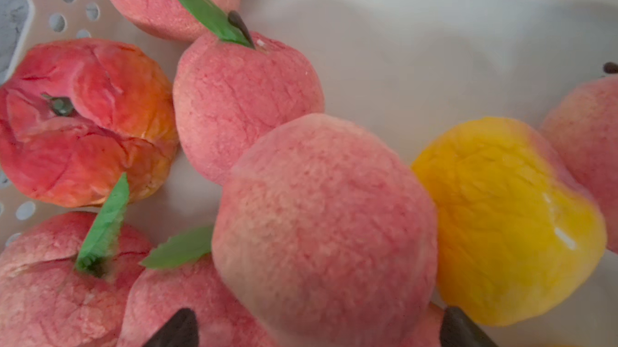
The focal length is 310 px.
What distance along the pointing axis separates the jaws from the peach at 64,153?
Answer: 41 millimetres
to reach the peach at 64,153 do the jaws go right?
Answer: no
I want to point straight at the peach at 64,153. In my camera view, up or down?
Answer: up
